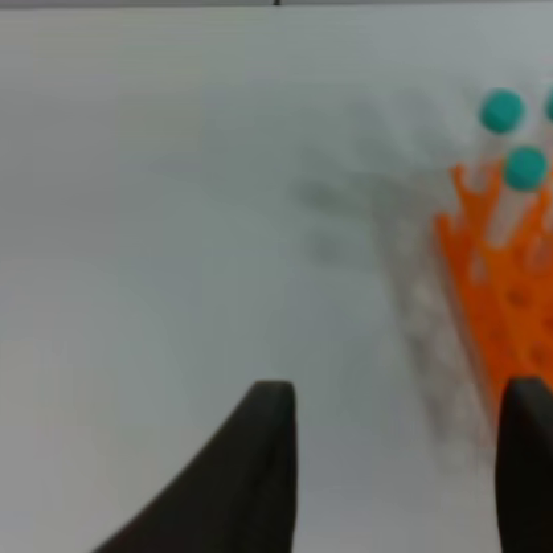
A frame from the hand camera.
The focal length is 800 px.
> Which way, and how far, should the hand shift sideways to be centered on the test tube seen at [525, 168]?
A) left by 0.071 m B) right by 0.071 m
B
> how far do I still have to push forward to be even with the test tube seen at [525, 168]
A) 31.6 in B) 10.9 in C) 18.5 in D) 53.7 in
B
